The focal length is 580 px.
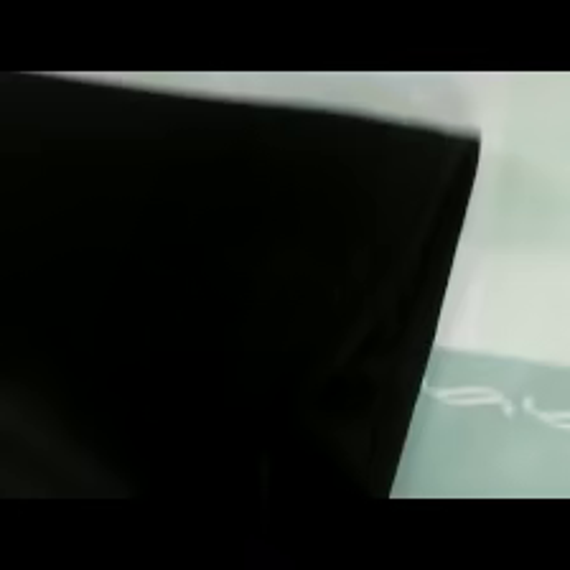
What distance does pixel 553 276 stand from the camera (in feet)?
0.64

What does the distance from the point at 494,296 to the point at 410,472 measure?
0.300 ft

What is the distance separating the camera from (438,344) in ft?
0.74

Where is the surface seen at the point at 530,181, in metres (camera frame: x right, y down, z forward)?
(0.091, -0.043, 0.188)

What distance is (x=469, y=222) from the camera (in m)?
0.20

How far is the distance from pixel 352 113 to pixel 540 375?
116 mm

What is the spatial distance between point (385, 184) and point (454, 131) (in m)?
0.03

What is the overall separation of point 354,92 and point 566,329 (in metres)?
0.11

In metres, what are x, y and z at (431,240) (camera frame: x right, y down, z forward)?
(0.066, -0.027, 0.210)

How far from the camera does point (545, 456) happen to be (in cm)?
22.5

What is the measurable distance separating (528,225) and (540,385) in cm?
6.1

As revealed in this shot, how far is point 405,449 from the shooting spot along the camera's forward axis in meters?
0.25

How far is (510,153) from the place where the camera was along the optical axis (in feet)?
0.61

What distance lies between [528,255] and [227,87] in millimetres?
123

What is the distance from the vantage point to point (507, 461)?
233 millimetres

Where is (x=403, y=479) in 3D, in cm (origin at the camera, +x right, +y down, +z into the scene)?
(6.9, 7.3, 25.9)

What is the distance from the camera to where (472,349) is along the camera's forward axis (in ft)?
0.72

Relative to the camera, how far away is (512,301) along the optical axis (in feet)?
0.67
